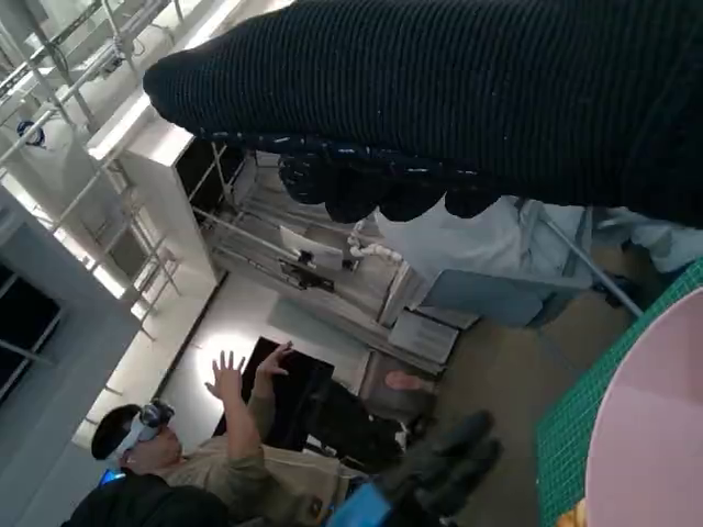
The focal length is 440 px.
Operator: Let me check the distance from pixel (466, 150) to pixel (583, 142). Measure in inches.
Robot: 0.8
Operator: Based on this photo, what's the distance between pixel (607, 200) and pixel (517, 108)? Measure in inches.
Robot: 1.0
Operator: How much distance separates the camera from pixel (297, 83)? Measure in inches.
Robot: 3.5
Operator: I need the actual distance from pixel (297, 83) to pixel (416, 112), not the on-screen one. Measure in inches.
Robot: 1.0
Operator: What depth does the camera see pixel (466, 150) at? Measure in inches.
Robot: 3.4
